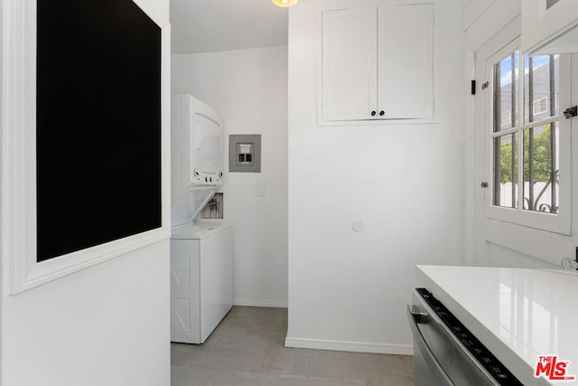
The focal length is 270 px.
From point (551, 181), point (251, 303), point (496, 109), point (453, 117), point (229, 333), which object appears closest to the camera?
point (551, 181)

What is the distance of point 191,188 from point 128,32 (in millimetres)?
1277

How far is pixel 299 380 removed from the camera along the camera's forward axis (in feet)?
5.68

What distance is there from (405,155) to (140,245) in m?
1.79

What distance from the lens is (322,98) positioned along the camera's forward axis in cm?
205

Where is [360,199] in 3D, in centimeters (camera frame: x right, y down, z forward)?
(54, 5, 204)

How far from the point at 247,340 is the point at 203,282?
1.93ft

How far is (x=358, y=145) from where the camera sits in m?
2.04

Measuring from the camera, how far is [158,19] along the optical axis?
4.33ft

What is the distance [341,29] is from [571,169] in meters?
1.63

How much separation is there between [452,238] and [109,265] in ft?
6.84

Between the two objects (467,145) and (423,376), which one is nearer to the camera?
(423,376)

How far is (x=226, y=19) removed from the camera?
91.6 inches

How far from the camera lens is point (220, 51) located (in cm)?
286

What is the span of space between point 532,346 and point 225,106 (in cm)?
289

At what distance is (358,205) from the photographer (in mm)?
2043

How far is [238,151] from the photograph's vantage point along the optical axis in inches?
112

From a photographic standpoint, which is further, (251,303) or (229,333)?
(251,303)

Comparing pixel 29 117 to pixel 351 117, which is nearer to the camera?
pixel 29 117

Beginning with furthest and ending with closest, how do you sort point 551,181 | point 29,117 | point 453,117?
point 453,117
point 551,181
point 29,117

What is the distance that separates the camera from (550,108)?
1.21 metres

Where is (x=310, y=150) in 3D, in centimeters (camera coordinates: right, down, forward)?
(16, -33, 208)

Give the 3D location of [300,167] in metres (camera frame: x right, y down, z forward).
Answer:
(0.09, -0.20, 2.09)
